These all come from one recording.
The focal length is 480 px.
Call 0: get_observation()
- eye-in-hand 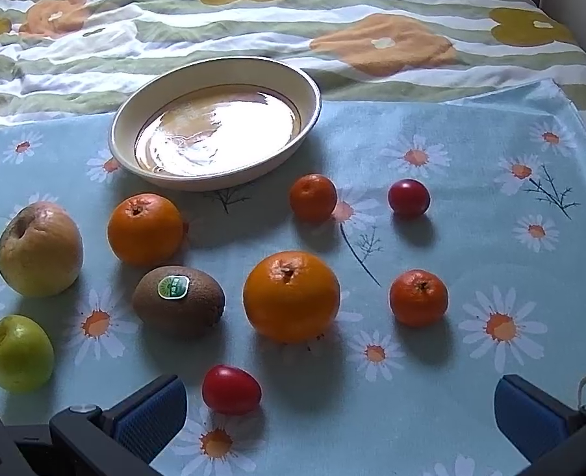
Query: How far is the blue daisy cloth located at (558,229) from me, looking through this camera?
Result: 35.9 centimetres.
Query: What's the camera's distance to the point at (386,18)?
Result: 98.4 centimetres.
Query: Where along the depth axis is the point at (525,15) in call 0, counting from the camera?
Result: 100.6 centimetres.
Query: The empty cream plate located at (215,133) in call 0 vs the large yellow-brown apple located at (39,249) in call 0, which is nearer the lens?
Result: The large yellow-brown apple.
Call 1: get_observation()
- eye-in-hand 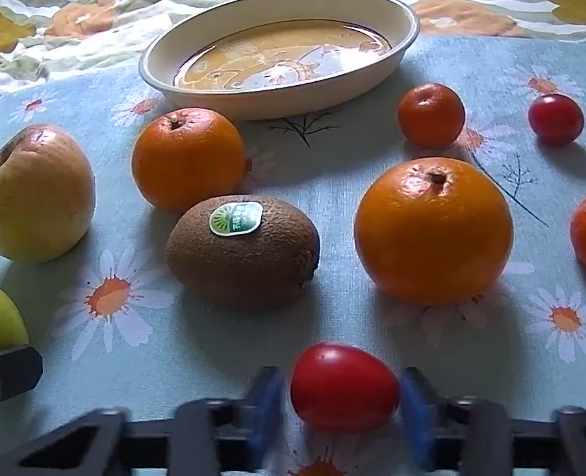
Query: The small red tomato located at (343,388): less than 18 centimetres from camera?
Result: Yes.
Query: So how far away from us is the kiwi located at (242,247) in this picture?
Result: 17.8 centimetres.
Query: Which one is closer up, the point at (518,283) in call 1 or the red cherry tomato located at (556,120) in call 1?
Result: The point at (518,283) in call 1.
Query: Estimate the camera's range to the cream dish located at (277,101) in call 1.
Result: 26.4 centimetres.
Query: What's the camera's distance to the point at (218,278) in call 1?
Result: 18.1 centimetres.
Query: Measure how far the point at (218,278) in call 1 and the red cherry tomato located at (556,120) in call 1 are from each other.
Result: 19.8 centimetres.
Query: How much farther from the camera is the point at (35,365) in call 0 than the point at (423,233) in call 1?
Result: 11.9 centimetres.
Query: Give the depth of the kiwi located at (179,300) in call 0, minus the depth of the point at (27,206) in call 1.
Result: 9.6 centimetres.
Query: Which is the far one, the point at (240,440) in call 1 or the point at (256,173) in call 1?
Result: The point at (256,173) in call 1.
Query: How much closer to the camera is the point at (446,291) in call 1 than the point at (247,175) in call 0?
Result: 22.5 centimetres.
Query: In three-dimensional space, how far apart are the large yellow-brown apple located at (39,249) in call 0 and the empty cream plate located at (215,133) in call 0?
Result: 20.7 centimetres.
